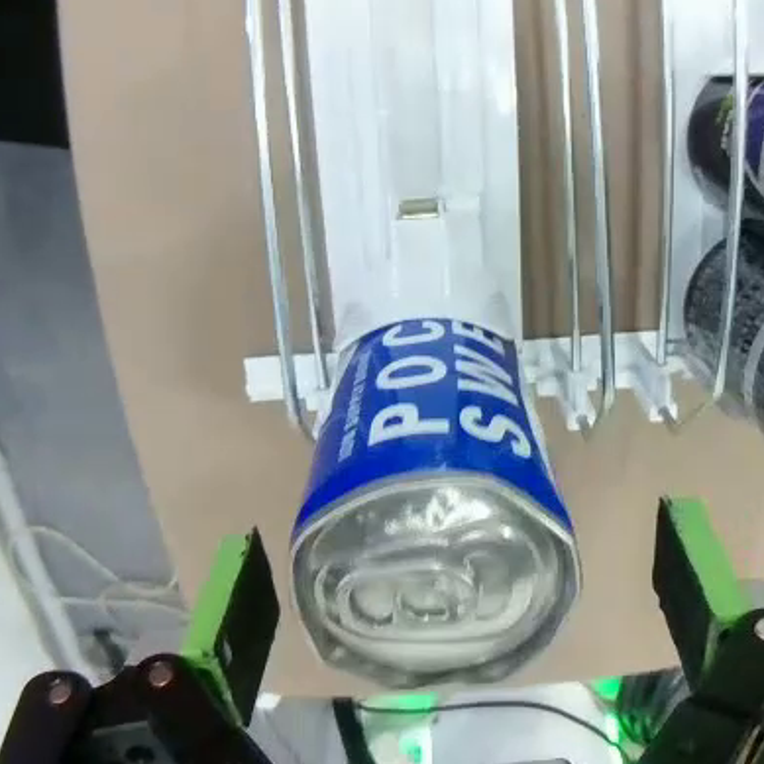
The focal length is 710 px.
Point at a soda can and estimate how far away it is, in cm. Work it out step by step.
Position in the image: (433, 539)
Endpoints: (301, 511), (555, 492)
Size in pixels = √((555 − 301)² + (511 − 492)²) = 255 px
Real size ≈ 4.3 cm
Depth = focal length × real size ÷ size in pixels = 710 × 4.3 ÷ 255 = 12.0 cm
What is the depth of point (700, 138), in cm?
21.2
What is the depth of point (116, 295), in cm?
24.4
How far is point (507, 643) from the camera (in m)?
0.12
